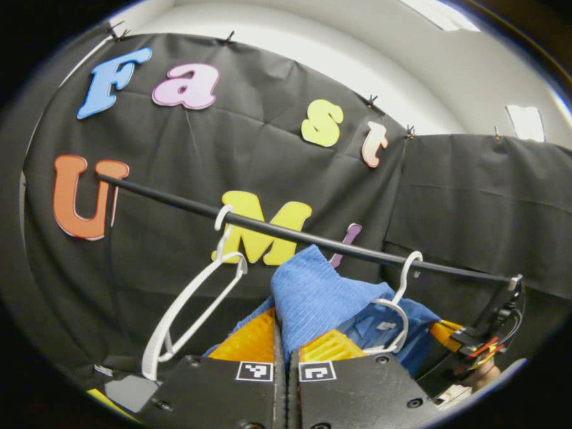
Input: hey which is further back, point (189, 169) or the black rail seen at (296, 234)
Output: Point (189, 169) is the more distant one.
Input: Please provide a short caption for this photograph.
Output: Robot gripper handling clothing on a rack
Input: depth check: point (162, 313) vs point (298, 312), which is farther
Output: Point (162, 313), I'd say.
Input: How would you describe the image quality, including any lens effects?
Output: The image is reasonably bright, with strong wide-angle distortion and dark, rounded corners.
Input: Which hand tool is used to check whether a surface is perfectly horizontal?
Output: A spirit level
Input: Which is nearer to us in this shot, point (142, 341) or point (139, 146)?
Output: Point (139, 146) is nearer.
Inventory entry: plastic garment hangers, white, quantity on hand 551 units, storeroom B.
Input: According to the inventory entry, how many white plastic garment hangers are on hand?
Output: The entry records 551 units on hand.
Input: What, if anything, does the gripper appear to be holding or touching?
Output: Blue fabric
